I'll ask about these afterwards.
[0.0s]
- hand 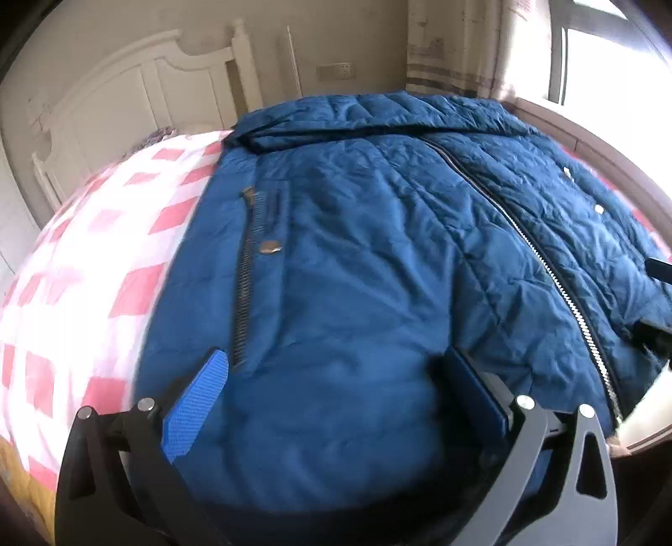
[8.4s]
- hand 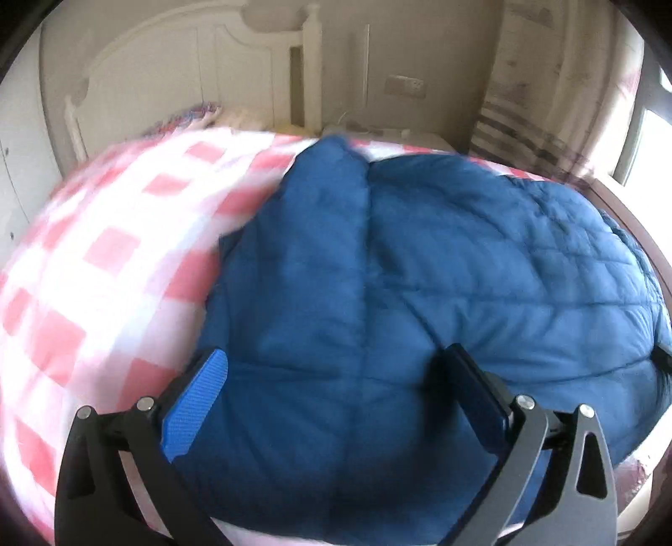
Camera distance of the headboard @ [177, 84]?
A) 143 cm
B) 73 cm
B)
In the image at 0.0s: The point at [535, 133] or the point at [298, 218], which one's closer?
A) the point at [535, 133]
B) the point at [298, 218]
B)
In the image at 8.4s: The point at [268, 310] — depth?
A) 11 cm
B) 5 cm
A)
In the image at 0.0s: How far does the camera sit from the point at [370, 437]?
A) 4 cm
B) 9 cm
B)
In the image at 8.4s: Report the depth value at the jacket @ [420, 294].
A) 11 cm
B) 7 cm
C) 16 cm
A)
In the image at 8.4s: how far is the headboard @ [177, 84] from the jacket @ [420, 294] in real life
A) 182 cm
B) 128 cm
B)
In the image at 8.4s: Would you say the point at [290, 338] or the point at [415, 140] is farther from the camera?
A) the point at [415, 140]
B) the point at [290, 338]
A)
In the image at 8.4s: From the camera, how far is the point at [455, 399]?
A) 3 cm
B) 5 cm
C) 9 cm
C)
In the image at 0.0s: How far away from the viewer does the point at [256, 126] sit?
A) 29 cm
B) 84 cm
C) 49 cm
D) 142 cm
A)
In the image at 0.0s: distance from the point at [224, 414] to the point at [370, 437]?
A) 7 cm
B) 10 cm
A)
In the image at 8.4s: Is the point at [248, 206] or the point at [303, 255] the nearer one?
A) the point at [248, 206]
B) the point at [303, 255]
B)
